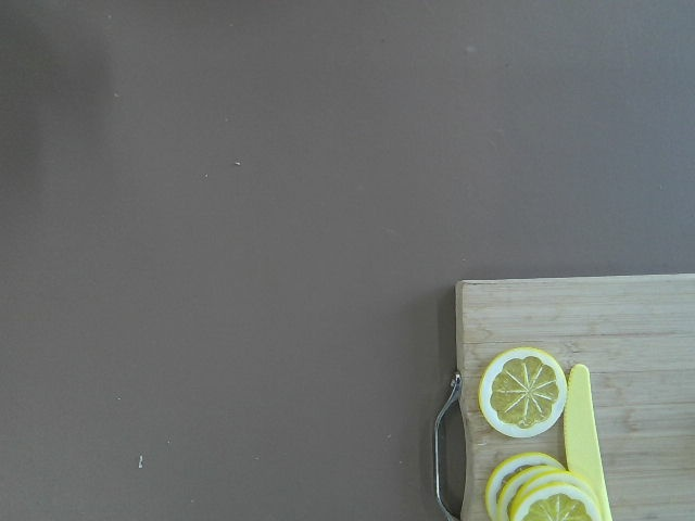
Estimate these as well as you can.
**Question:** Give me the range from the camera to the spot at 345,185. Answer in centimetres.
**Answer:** 34.4

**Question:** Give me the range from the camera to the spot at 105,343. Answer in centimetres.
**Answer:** 33.3

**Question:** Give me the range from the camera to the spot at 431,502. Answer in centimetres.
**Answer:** 34.8

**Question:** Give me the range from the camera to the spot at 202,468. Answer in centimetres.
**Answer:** 33.8

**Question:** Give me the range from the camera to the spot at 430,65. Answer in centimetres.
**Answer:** 34.8

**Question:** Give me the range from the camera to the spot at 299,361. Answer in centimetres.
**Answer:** 34.2

